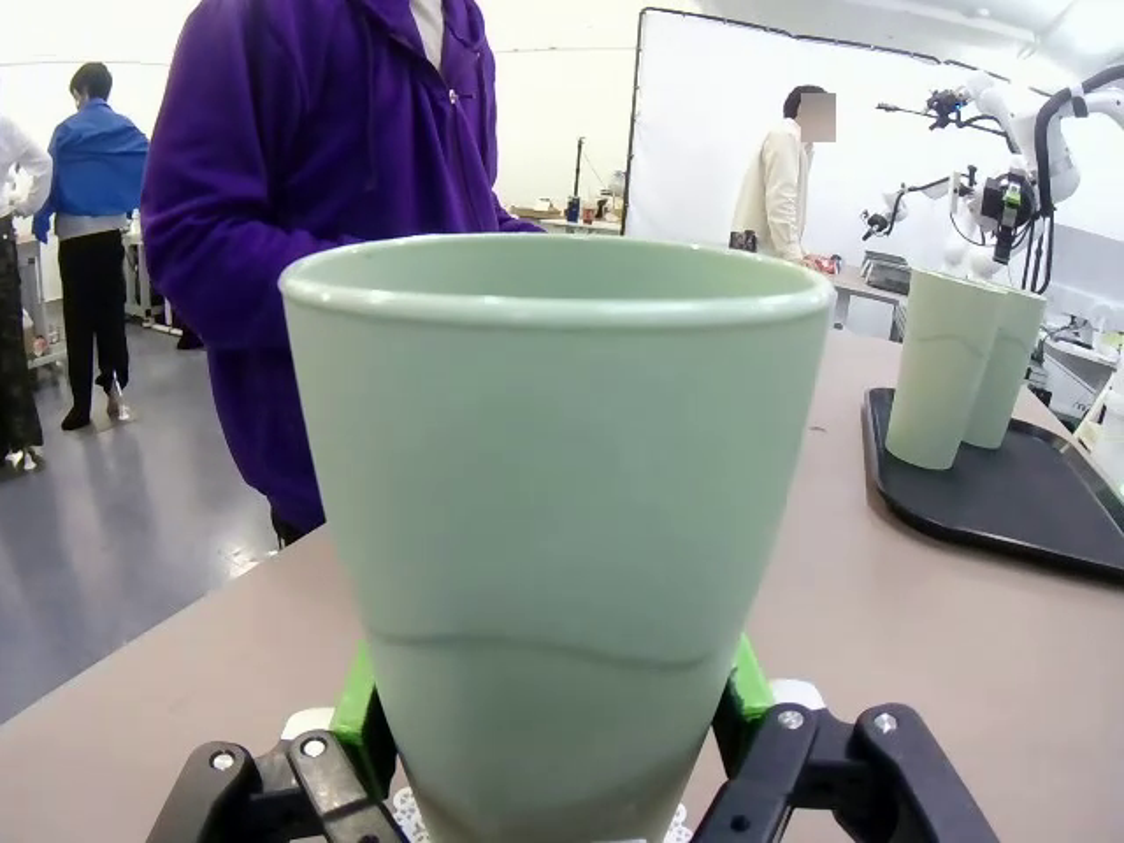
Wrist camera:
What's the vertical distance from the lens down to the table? Approximately 0.188 m.
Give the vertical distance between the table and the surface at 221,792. Approximately 0.108 m.
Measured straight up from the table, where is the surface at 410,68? Approximately 0.293 m.
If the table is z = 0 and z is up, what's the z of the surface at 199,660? Approximately 0.000 m.
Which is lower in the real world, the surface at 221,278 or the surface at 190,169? The surface at 221,278.
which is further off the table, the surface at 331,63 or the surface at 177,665 The surface at 331,63.
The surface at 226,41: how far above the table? Approximately 0.308 m.
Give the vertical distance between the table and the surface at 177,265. Approximately 0.119 m.
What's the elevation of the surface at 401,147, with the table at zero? Approximately 0.215 m.
